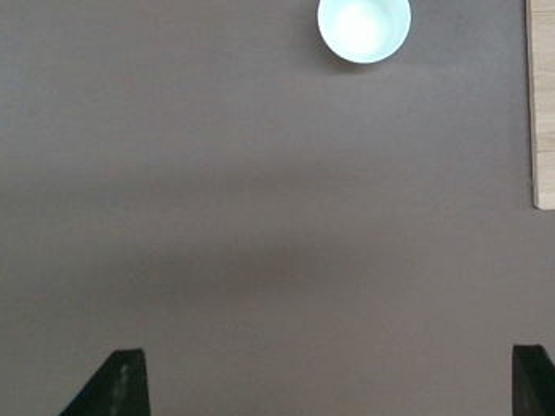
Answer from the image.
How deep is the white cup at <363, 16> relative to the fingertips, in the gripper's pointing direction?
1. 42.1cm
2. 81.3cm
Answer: 1. 42.1cm
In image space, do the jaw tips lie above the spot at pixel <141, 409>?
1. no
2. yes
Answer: 2. yes
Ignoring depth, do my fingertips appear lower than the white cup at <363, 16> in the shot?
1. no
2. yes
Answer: 2. yes
